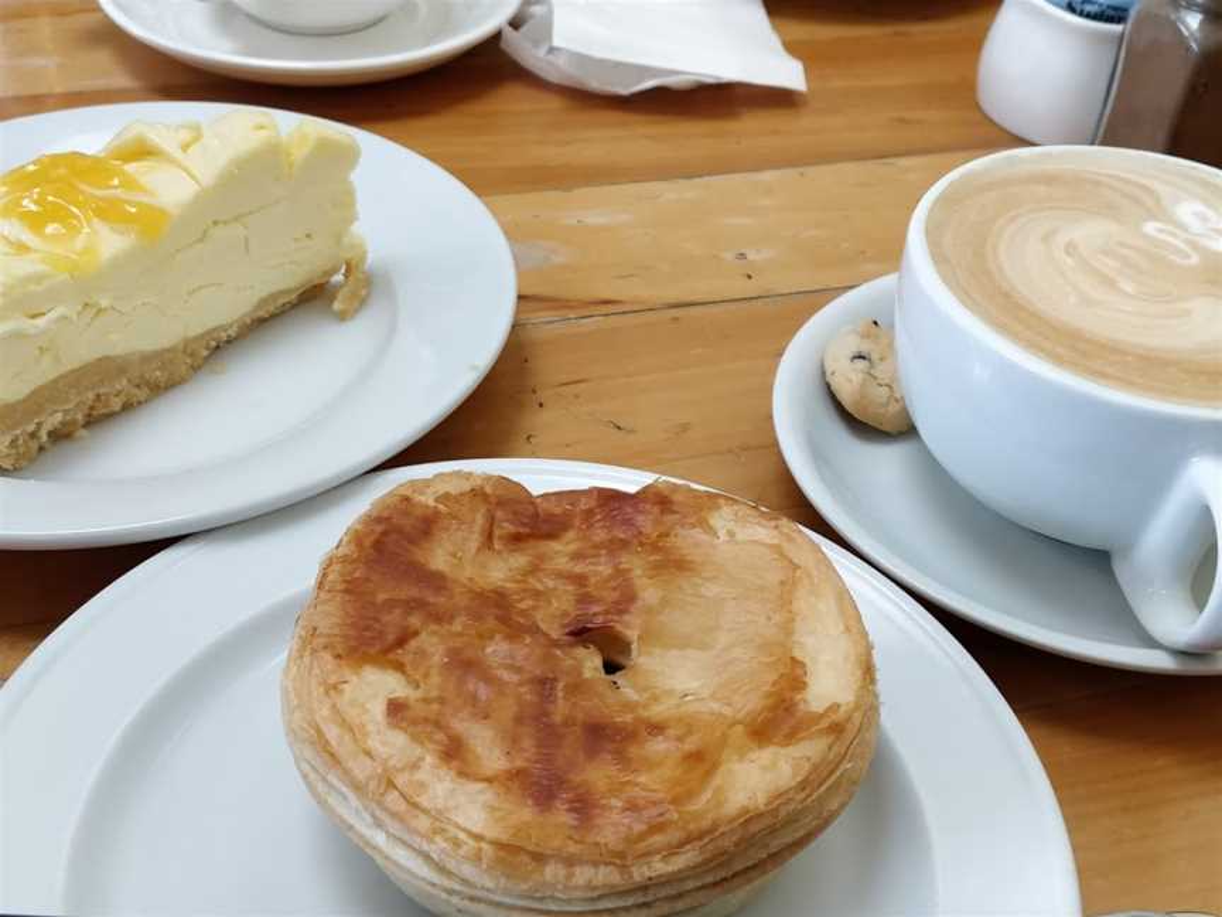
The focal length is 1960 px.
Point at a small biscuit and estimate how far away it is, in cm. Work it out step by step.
Pixel: (867, 377)
Opposite edges: (846, 329), (891, 432)
Apparent size = √((891 - 846)² + (432 - 329)²) = 112 px
Real size ≈ 2.8 cm
Distance = focal length · real size / apparent size = 1960 · 2.8 / 112 = 49.0 cm
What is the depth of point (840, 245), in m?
0.579
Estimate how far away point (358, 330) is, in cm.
52.0
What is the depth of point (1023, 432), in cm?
43.1
